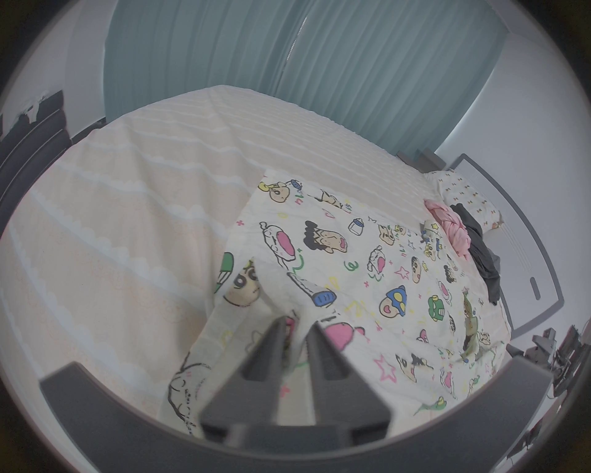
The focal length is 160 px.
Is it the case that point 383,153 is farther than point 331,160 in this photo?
Yes

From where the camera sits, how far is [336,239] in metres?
0.200

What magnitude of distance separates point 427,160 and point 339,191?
1653mm

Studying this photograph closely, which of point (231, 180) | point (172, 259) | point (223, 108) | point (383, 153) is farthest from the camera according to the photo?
point (383, 153)

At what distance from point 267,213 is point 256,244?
0.155 feet

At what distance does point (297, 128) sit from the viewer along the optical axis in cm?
46.2

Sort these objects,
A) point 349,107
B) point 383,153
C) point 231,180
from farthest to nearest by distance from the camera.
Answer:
point 349,107 → point 383,153 → point 231,180

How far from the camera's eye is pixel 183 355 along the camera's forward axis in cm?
7.8

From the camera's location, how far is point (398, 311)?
16.8 cm

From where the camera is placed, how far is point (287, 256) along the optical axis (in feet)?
0.513

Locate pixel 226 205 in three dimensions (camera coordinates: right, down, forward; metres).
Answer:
(-0.076, -0.035, 0.168)

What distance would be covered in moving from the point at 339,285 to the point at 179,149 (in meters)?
0.299

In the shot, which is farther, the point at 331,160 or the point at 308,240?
the point at 331,160

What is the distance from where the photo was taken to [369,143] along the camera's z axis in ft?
2.834

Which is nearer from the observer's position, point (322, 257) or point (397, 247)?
point (322, 257)

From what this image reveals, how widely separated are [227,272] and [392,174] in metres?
0.717

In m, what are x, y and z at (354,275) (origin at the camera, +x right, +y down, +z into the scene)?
(0.069, 0.044, 0.177)

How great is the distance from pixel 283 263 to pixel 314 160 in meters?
0.279

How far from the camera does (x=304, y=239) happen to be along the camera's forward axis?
18.0 cm

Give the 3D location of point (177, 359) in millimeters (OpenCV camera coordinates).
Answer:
(-79, 82, 75)

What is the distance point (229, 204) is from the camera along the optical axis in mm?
170

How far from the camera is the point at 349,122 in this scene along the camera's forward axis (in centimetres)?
107.0

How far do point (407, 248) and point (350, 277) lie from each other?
0.166m
